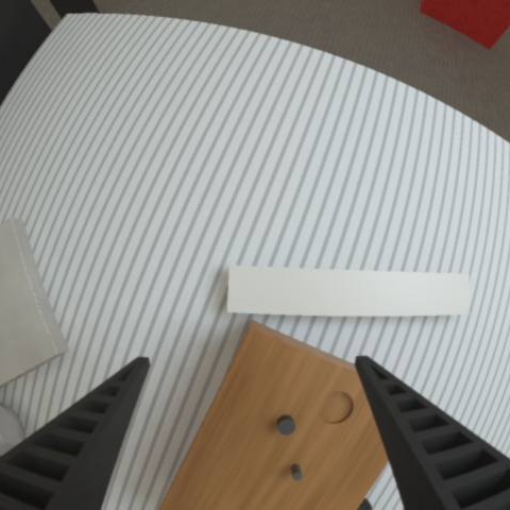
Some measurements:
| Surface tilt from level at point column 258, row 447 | 0 deg |
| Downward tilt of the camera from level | 82 deg |
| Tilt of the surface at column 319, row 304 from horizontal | 0 deg |
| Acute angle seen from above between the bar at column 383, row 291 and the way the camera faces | 85 deg |
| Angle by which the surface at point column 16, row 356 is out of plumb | 90 deg |
